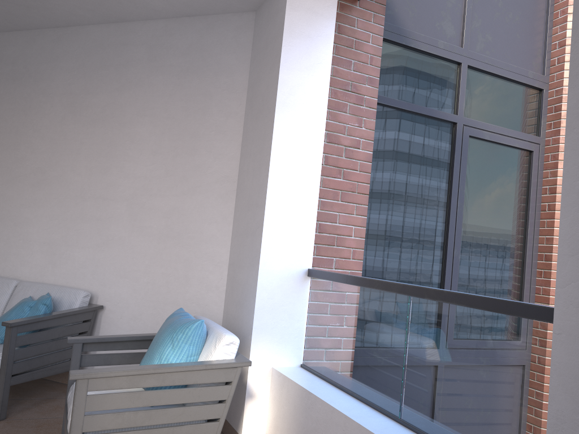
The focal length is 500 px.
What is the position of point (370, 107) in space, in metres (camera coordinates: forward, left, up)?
(3.33, -0.53, 0.73)

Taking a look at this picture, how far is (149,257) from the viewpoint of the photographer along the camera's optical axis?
3738 mm

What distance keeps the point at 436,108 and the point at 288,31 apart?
1479 mm

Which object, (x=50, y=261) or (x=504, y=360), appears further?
(x=50, y=261)

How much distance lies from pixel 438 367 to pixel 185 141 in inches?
97.8

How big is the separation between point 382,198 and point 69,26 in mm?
2995

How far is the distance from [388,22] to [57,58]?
2756 millimetres

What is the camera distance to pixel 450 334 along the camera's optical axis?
1.98 meters

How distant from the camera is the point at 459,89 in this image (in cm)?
402

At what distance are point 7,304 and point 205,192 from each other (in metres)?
1.78

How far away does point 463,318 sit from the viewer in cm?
193

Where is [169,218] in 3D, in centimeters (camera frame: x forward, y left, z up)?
(371, 88, -1)

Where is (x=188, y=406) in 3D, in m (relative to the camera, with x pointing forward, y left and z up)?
(2.31, 0.46, -0.87)

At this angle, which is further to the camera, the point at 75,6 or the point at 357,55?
the point at 75,6

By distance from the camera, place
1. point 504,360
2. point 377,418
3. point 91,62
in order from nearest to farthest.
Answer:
point 504,360 → point 377,418 → point 91,62

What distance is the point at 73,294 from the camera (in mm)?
3697

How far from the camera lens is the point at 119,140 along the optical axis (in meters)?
3.94

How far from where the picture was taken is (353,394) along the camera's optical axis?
2.52 meters

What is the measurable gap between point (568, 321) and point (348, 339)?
61.8 inches

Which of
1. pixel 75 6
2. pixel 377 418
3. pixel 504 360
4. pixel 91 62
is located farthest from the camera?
pixel 91 62

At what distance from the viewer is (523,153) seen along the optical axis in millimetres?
4342

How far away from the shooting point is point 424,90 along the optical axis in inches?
154

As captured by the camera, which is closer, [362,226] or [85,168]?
[362,226]
